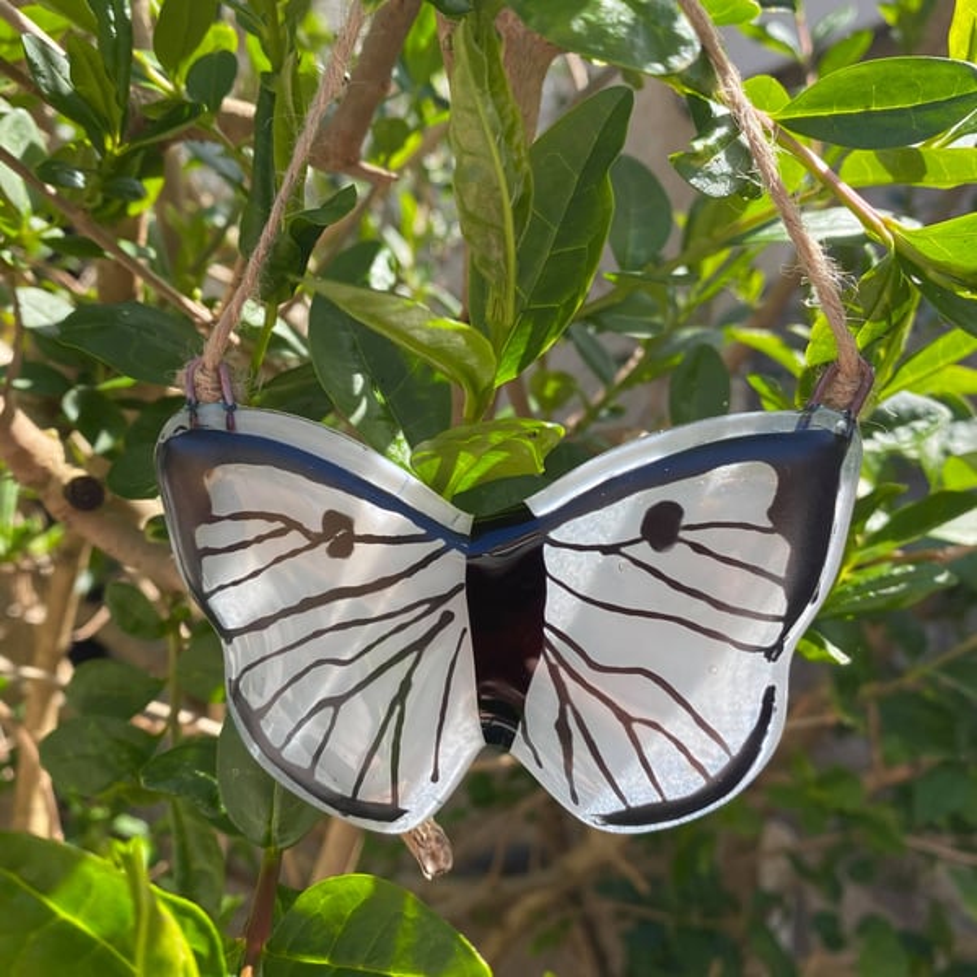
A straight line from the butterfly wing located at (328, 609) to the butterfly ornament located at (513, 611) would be 0.029 metres long.
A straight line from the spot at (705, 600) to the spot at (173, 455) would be 0.084 metres long.
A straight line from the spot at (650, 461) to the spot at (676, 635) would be 0.030 metres long.
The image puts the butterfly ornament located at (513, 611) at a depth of 0.261 metres.
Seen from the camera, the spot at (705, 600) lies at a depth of 0.255 metres.
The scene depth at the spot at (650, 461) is 0.245 metres.
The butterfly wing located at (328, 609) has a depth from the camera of 0.259 metres.
